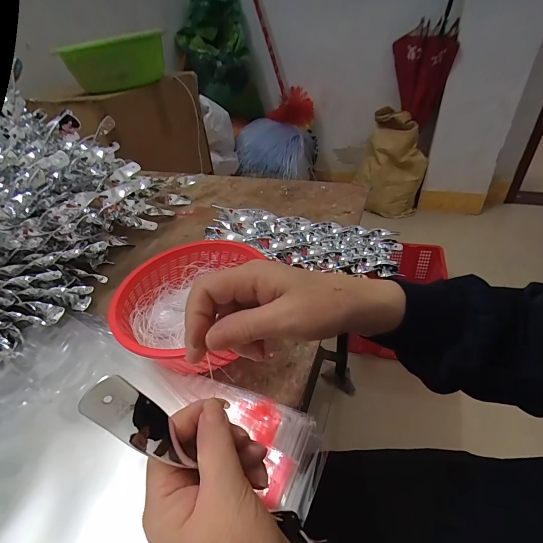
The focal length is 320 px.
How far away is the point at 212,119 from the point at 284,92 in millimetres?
549

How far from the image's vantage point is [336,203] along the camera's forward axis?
24.27 inches

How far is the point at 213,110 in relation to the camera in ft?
4.740

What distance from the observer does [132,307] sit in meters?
0.382

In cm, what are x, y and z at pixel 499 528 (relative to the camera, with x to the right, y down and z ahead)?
(21.3, 24.0, 29.8)

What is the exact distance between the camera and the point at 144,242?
60.3 centimetres

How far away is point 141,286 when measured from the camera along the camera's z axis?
40.0 cm

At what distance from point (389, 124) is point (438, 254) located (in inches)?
30.10

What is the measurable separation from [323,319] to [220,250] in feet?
0.821

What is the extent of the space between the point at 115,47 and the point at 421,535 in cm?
108.3

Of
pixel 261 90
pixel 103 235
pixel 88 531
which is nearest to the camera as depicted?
pixel 88 531

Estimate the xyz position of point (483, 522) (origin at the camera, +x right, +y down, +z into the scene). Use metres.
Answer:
(0.202, 0.240, 0.304)

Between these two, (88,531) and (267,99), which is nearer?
(88,531)

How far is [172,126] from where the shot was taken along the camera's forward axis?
39.76 inches

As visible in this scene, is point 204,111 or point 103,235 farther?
point 204,111

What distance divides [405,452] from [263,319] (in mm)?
366

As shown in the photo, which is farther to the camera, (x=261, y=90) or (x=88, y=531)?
(x=261, y=90)

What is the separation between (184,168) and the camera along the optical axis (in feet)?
3.528

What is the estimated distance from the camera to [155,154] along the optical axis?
101.0cm

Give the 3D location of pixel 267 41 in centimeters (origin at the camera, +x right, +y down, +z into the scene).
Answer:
(-1.7, -109.6, 152.2)

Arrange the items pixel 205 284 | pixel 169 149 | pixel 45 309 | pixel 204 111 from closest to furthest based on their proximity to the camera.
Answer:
1. pixel 205 284
2. pixel 45 309
3. pixel 169 149
4. pixel 204 111

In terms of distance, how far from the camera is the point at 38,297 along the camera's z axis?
43.9 cm

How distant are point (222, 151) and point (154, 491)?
1.637m
